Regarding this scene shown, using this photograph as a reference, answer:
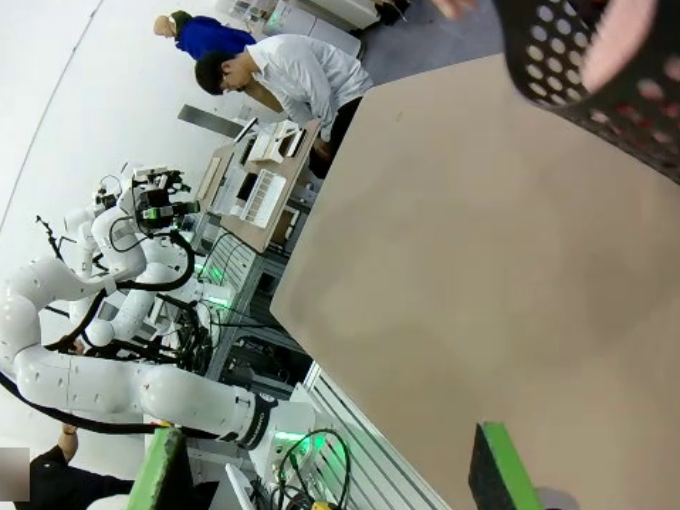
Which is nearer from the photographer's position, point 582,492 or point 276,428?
point 582,492

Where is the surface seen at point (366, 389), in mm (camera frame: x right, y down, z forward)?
(41, 196, 734)

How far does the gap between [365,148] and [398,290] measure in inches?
17.28

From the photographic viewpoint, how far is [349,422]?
0.994m

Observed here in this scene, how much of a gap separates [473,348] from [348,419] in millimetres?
499

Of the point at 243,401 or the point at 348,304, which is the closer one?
the point at 348,304

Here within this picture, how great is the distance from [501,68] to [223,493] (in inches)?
47.87

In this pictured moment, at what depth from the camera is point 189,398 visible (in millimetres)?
950

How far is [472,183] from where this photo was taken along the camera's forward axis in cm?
70.9

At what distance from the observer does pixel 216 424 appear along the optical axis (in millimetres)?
992

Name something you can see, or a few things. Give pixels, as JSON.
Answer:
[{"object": "towel", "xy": [650, 7]}, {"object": "basket", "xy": [650, 91]}]

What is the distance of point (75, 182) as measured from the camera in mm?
3618

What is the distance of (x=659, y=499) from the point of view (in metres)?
0.313

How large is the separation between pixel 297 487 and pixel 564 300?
2.428ft

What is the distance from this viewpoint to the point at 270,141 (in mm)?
2581

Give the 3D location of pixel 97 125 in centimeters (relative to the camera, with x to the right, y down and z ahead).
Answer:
(-183.3, -102.0, 356.1)

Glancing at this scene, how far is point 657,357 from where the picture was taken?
372 mm
